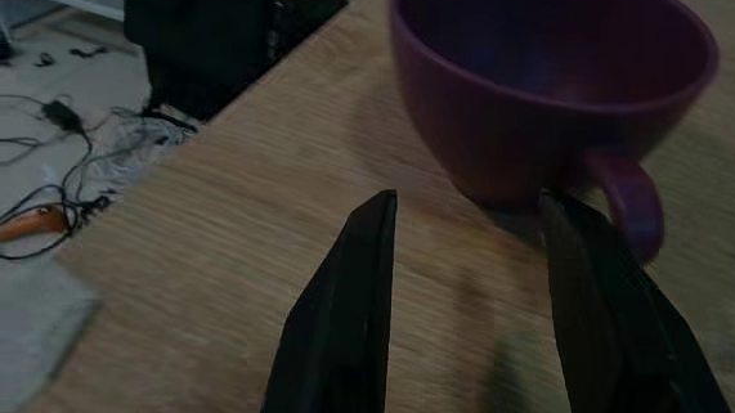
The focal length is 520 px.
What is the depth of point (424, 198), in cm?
18.0
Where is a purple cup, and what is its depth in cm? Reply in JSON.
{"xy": [547, 67], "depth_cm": 19.6}
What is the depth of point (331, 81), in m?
0.224
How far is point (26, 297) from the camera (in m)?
0.123
